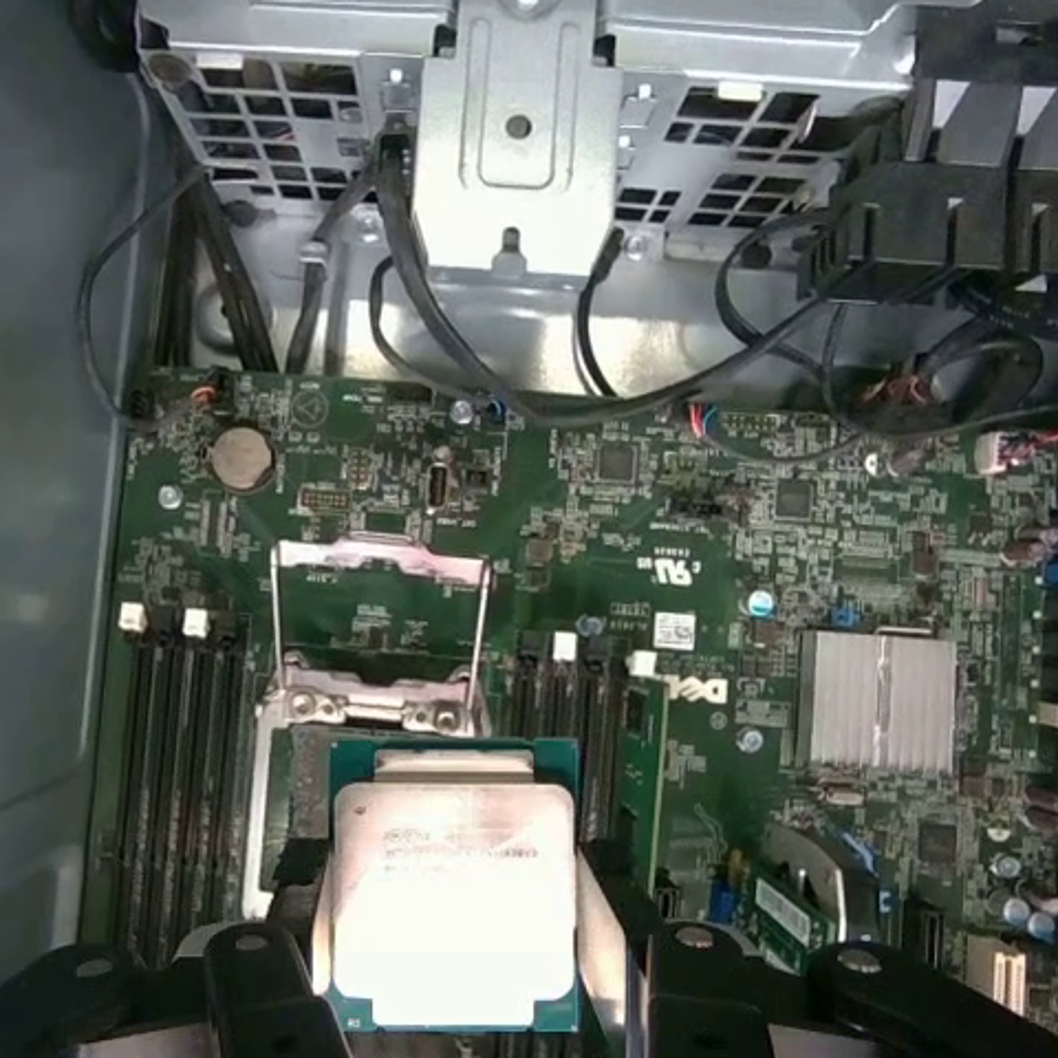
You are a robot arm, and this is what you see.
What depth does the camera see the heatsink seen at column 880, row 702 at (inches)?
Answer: It's about 10.5 in away.
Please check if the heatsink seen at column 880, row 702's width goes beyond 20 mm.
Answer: yes
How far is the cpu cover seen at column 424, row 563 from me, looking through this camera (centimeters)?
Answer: Its depth is about 28.5 cm.
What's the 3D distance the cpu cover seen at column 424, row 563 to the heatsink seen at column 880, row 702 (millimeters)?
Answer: That's roughly 148 mm.
